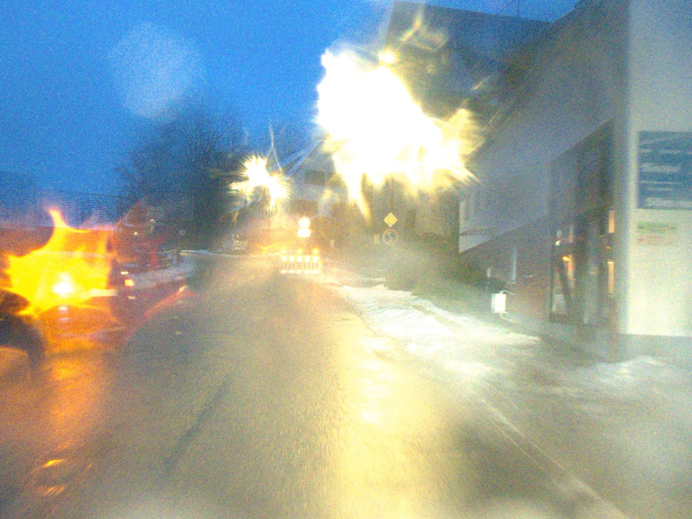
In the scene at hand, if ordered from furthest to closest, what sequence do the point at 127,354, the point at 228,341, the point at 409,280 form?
the point at 409,280, the point at 228,341, the point at 127,354

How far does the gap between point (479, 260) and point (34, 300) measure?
14722mm

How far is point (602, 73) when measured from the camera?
11.8 meters

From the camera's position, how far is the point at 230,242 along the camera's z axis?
242 feet

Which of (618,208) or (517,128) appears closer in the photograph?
(618,208)

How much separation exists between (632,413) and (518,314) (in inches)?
396

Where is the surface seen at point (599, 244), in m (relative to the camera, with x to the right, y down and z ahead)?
(4.26, -0.24, 12.49)

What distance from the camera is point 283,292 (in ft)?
125

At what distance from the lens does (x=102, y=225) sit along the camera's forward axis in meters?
79.1

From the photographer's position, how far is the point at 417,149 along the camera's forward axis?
35385mm

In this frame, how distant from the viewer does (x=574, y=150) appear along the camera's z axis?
43.7ft

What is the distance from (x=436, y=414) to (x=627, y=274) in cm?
459

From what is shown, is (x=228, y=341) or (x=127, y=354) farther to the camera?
(x=228, y=341)

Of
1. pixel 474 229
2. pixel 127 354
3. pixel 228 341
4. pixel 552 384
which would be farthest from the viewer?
pixel 474 229

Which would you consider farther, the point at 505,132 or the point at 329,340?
the point at 505,132

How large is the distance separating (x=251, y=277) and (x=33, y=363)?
28.0m

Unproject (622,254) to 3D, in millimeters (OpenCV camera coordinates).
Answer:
(3888, -63, 10466)

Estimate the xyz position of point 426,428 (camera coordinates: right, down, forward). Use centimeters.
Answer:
(73, 146, 668)

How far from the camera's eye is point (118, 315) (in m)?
11.9

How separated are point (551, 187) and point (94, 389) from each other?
10.2 metres

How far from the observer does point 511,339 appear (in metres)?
13.3

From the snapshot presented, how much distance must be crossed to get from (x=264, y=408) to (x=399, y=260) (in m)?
19.4

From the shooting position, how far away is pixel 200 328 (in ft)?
48.7
